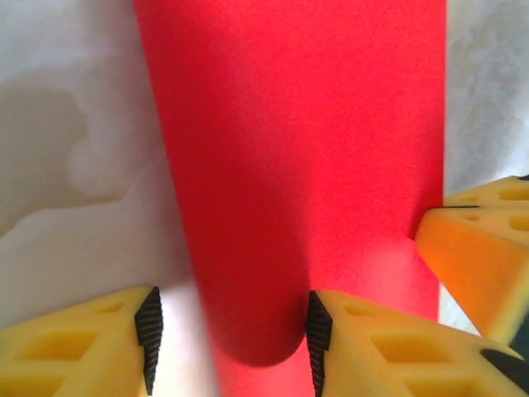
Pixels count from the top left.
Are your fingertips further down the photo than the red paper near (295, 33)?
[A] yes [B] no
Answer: A
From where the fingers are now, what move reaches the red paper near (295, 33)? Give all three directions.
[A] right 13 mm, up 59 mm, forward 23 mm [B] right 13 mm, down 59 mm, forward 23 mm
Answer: A
